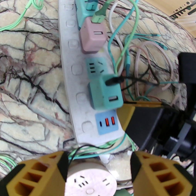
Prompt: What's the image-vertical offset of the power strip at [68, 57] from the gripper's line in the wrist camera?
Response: Up: 4.9 cm.

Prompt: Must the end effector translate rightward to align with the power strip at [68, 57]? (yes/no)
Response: No.

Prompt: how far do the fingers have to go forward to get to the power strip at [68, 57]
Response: 12.4 cm.

